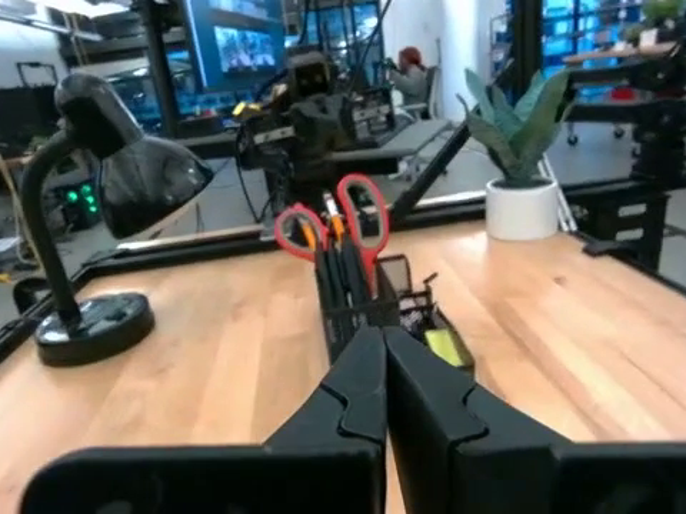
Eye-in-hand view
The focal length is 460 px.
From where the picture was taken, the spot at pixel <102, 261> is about 776 millimetres away.
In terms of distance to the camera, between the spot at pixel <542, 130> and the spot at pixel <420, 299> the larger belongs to the spot at pixel <542, 130>.
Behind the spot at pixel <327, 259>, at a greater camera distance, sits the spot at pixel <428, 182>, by 381 millimetres.
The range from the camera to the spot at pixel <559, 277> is 536 millimetres.
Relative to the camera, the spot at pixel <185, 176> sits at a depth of 495 millimetres.
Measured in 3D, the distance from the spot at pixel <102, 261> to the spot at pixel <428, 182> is 561 millimetres.
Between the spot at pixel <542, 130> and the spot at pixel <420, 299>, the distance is 319 millimetres.
